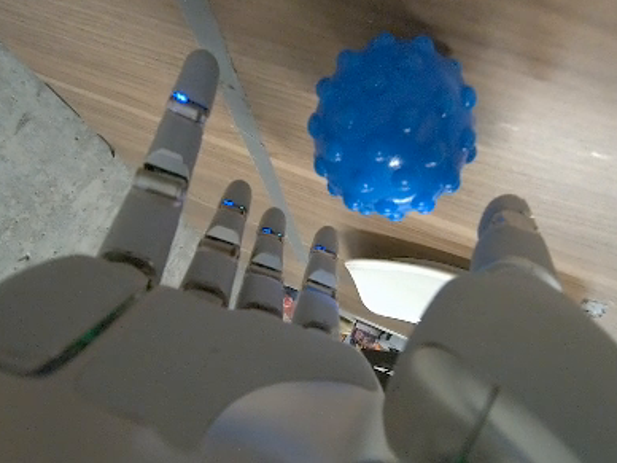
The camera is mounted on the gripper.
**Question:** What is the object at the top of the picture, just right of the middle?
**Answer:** It is a blue ball covered in rounded bumps.

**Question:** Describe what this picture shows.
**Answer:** A grey robotic hand with small blue lights on its fingers reaches toward a bumpy blue ball on a wood-grain surface, with a white object partly visible behind the hand.

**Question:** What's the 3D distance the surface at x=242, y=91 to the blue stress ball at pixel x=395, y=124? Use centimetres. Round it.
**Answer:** About 13 centimeters.

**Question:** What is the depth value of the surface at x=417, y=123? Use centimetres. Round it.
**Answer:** About 11 centimeters.

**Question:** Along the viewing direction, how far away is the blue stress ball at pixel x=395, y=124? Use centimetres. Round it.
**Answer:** About 11 centimeters.

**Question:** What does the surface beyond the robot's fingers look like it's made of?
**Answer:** Light brown wood

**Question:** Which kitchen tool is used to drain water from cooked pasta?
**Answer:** A colander

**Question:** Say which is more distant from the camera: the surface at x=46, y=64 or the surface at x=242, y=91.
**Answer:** The surface at x=46, y=64.

